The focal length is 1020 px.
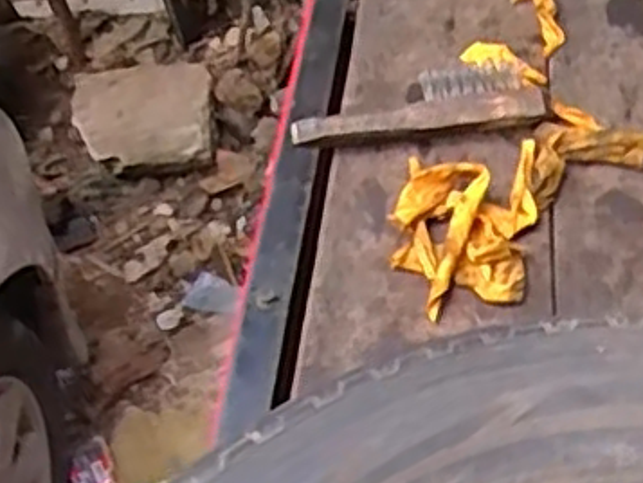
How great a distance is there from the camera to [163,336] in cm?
179.4

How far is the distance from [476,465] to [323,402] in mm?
76

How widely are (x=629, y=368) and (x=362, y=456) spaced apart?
12.9 centimetres

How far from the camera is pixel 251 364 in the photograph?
76.6cm

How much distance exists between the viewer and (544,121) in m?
0.788

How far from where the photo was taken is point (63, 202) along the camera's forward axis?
201.8cm

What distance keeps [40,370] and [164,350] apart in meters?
0.287

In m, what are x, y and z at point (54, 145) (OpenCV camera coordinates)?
(-0.507, -0.187, 2.066)

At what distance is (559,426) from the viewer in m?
0.450

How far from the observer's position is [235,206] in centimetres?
191.2

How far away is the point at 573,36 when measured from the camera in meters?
0.866

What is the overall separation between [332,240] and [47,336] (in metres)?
0.902

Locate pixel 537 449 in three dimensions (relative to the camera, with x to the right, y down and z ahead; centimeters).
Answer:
(9.6, 9.3, 44.7)

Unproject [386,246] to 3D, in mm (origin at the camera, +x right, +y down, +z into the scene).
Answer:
(47, 3, 734)

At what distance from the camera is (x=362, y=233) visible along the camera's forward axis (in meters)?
0.742

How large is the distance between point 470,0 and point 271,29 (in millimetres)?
1048

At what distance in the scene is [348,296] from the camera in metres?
0.711

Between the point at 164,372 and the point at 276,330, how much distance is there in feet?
3.434
